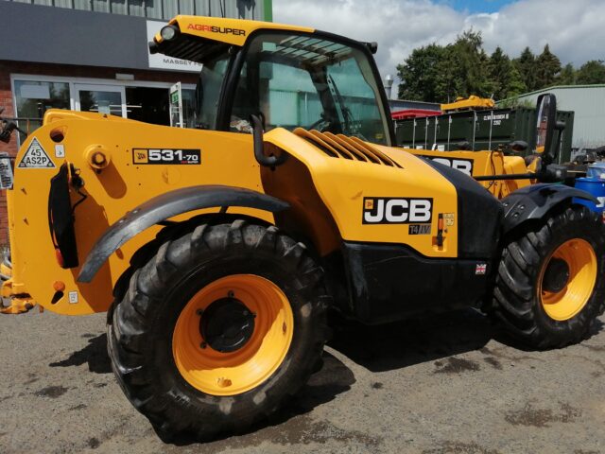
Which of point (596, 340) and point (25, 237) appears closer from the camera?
point (25, 237)

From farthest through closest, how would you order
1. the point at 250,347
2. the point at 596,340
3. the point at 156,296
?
the point at 596,340
the point at 250,347
the point at 156,296

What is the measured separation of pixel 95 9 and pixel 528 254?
8681mm

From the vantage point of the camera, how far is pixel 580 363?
3.58m

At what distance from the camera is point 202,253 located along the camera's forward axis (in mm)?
2502

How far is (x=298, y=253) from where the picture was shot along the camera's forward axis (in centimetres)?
272

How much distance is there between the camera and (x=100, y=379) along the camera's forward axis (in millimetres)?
3348

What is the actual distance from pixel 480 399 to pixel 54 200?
8.87 feet

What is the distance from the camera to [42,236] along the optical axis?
109 inches

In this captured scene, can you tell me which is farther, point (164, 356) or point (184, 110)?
point (184, 110)

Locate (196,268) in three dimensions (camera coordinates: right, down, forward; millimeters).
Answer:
(-534, 207, 2502)

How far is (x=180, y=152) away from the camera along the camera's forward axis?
2.89 metres

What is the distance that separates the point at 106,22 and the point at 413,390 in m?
8.12

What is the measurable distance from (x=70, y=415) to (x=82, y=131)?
1640mm

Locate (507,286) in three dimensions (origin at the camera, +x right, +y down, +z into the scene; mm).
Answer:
(1465, 423, 3566)

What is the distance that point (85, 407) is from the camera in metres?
3.00

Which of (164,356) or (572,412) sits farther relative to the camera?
(572,412)

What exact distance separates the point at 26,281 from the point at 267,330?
4.43ft

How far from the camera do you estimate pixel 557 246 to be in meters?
3.70

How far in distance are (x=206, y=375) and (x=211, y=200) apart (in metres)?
0.95

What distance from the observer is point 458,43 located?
6188cm

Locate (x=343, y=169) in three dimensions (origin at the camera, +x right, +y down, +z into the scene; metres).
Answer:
(0.23, -0.32, 2.79)

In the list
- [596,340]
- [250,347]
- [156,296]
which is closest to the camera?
[156,296]
